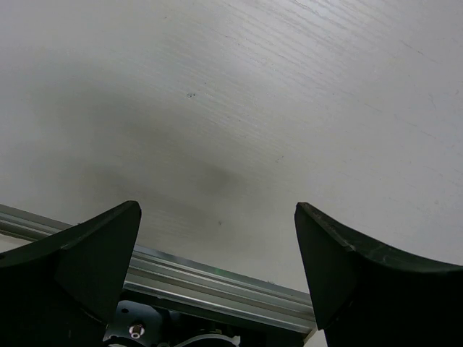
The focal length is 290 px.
Prompt: What's the horizontal offset of the metal rail from the tool tip in this view?
[A] 5.6 centimeters right [B] 5.6 centimeters left
Response: B

Prompt: Estimate depth: the metal rail.
[A] 50.3 centimeters [B] 25.7 centimeters
Response: B

